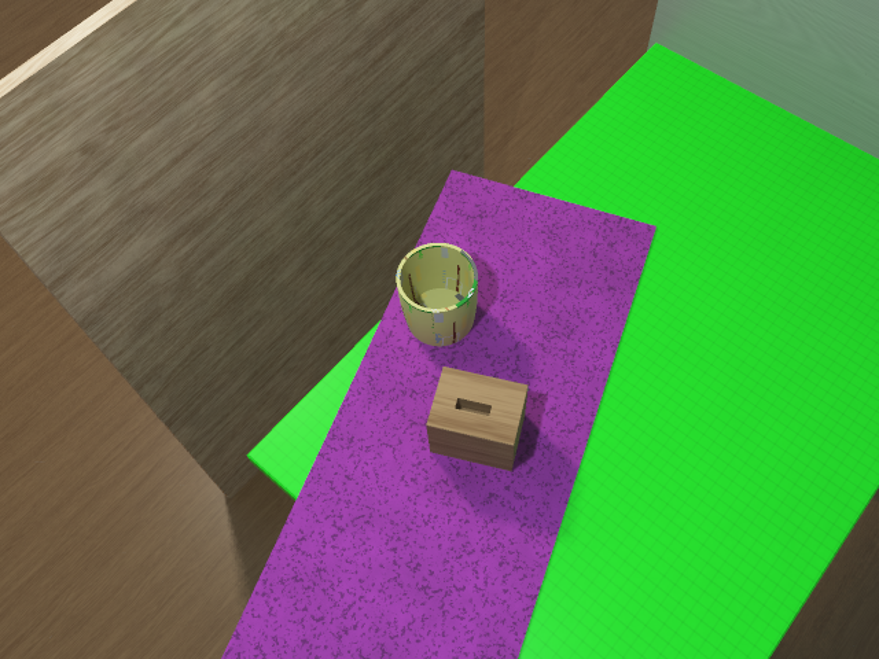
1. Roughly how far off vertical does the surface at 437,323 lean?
About 1 degree.
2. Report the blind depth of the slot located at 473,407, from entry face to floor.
About 2 cm.
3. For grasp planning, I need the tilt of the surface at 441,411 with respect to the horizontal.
About 0 degrees.
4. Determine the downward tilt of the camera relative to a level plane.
About 61 degrees.
